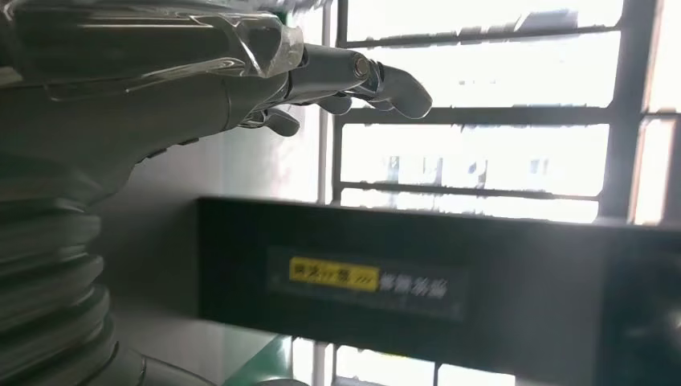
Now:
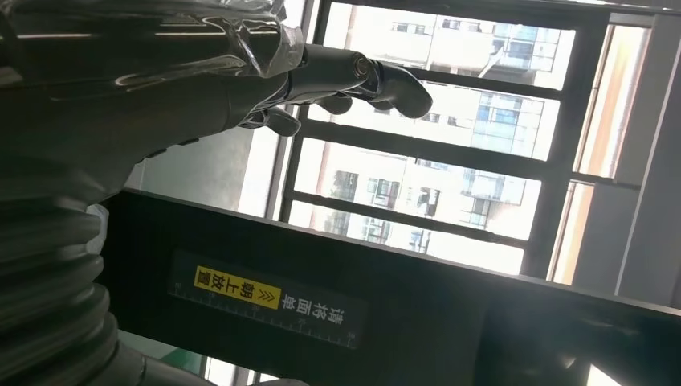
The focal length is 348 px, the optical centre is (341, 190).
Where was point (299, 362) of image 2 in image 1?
[405, 339]
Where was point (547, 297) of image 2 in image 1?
[667, 242]
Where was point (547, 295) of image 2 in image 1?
[666, 239]
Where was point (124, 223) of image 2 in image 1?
[214, 229]
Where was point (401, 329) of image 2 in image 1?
[506, 294]
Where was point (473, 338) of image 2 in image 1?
[587, 294]
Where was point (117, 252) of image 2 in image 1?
[213, 256]
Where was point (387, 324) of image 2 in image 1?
[491, 291]
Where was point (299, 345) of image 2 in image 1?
[403, 322]
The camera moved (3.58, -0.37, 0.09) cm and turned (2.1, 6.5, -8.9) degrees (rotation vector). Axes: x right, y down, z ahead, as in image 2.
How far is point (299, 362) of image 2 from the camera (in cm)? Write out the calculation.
In image 1: (405, 339)
Lens distortion: small
Corrected for the turn = (405, 339) rotated by (-2.1, -6.5, 8.9) degrees = (341, 358)
Shift in x = 341 - 299 = 42 px
Pixels from centre = 341 - 341 = 0 px
Depth = (focal length · move right - pixels from centre · move ahead) / shift = (348 · 3.58 - 0 · 0.09) / 42 = (1245.84 - 0) / 42 = 1245.84 / 42 = 29.7 cm
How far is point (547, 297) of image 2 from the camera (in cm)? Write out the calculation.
In image 1: (667, 242)
Lens distortion: small
Corrected for the turn = (667, 242) rotated by (-2.1, -6.5, 8.9) degrees = (591, 293)
Shift in x = 591 - 547 = 44 px
Pixels from centre = 591 - 341 = 250 px
Depth = (focal length · move right - pixels from centre · move ahead) / shift = (348 · 3.58 - 250 · 0.09) / 44 = (1245.84 - 22.5) / 44 = 1223.34 / 44 = 27.8 cm
